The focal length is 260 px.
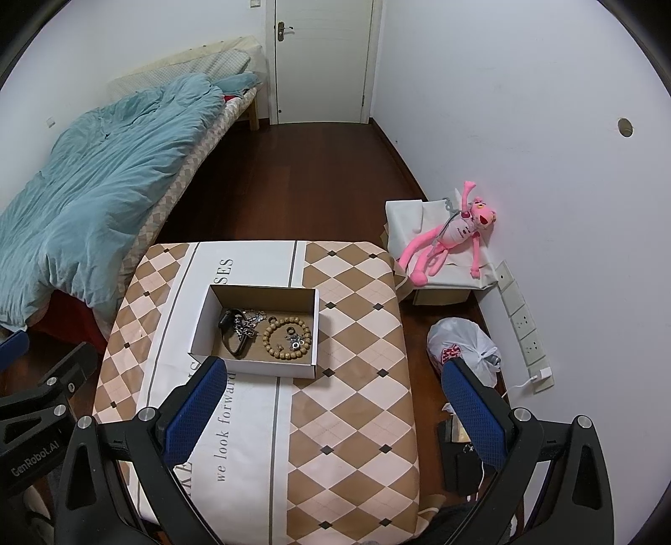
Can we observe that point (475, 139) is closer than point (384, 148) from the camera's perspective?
Yes

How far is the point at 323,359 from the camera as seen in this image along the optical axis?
15.42 inches

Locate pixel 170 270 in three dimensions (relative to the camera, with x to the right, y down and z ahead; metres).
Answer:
(-0.351, -0.031, 0.477)

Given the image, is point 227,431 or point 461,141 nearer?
point 227,431

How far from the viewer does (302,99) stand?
187.8cm

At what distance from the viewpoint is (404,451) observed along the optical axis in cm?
30.9

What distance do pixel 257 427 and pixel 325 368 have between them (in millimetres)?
139

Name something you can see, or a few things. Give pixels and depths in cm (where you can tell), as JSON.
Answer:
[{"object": "shallow white cardboard box", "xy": [201, 319], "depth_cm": 34.7}, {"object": "wooden bead bracelet", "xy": [287, 338]}, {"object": "black strap", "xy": [232, 338], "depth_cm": 40.0}, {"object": "diamond-patterned cloth", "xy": [360, 319], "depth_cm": 43.7}, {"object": "white plastic bag", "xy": [464, 348], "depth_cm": 69.8}, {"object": "blue quilt", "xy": [92, 188]}]

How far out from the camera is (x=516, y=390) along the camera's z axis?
0.64 meters

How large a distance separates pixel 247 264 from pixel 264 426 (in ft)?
1.01

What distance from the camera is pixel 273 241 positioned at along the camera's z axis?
20.99 inches

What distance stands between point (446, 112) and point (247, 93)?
52.79 inches

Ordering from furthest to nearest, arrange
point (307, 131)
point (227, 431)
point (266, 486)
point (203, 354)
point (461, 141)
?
point (307, 131) → point (461, 141) → point (203, 354) → point (227, 431) → point (266, 486)

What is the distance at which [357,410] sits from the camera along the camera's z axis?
0.35 m

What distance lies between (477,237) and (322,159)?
123.4cm

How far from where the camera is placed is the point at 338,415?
13.44 inches

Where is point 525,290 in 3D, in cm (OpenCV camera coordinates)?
(58.4, 1.9, 63.1)

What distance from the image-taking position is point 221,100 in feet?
3.47
